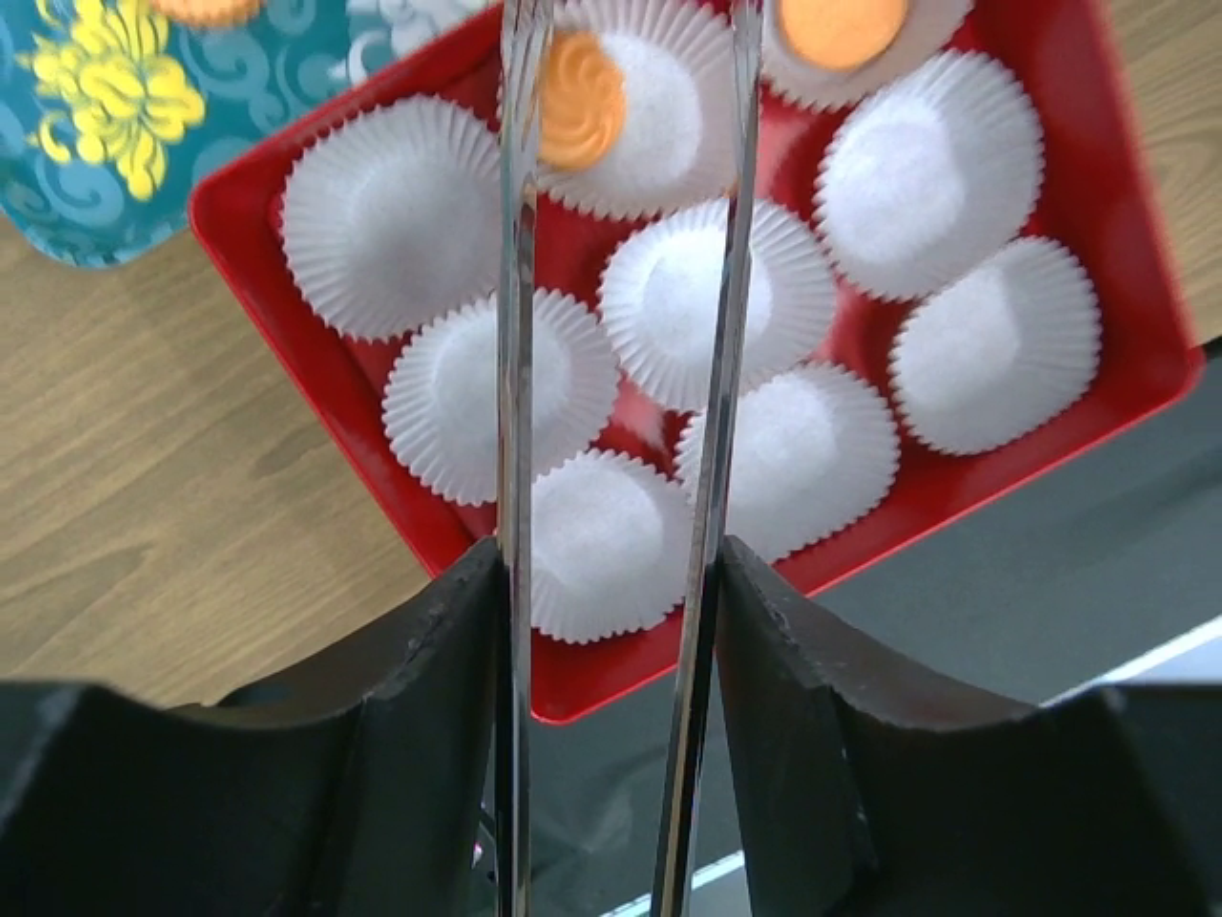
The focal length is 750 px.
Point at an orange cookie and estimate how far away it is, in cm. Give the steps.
Location: (829, 33)
Opposite edges: (785, 35), (896, 35)
Size in the image = 896 - 785 = 111 px
True size ≈ 3.8 cm
Distance = focal length × true size / size in the image = 750 × 3.8 / 111 = 25.7 cm
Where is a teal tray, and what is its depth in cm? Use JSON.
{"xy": [125, 106], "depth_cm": 24.1}
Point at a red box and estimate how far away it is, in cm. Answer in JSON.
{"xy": [1096, 205], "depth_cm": 24.0}
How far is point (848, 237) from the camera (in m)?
0.259
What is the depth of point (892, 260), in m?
0.264
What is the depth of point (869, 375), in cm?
28.1
